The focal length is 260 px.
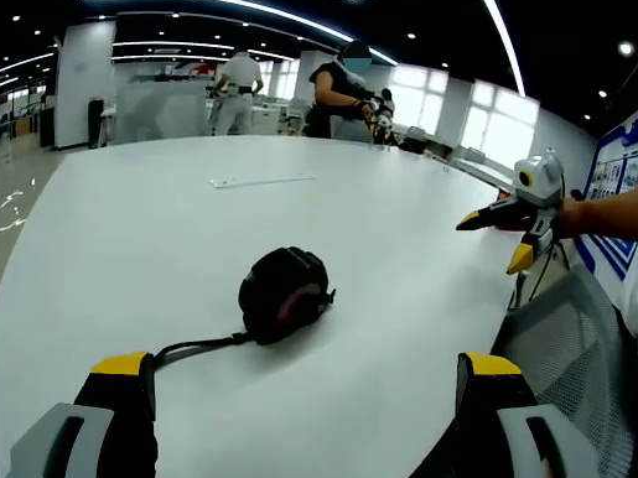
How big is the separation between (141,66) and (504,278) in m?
7.302

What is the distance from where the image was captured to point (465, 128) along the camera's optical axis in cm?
485.1

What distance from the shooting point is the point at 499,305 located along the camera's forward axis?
365 mm

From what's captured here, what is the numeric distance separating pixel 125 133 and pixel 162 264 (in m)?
0.934

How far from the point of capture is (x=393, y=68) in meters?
5.498

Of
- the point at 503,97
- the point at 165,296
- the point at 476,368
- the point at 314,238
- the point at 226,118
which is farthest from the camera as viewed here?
the point at 503,97

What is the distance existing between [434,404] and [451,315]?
0.154 meters

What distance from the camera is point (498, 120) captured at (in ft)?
13.922

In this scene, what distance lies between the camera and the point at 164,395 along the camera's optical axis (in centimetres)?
16.2

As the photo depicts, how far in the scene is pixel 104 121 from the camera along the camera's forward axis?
217.8cm

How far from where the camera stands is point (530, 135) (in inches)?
149.47

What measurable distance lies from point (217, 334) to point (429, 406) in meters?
0.223

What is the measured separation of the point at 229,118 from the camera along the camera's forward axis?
2351mm

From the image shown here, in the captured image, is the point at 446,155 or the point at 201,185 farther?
the point at 446,155

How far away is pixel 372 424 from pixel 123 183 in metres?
0.662

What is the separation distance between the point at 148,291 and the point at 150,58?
742.3 centimetres

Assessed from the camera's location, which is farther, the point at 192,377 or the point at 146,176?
the point at 146,176

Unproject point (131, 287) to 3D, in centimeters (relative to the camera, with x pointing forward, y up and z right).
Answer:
(25.2, -5.9, -22.4)

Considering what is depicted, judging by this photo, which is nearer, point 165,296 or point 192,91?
point 165,296

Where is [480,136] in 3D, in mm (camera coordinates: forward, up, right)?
(4660, 2240, 3541)

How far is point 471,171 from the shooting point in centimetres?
290.5

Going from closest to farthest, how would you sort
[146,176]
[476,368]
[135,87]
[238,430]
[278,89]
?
[476,368] < [238,430] < [146,176] < [135,87] < [278,89]

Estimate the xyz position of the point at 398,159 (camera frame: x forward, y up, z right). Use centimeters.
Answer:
(144.7, 47.0, 46.7)
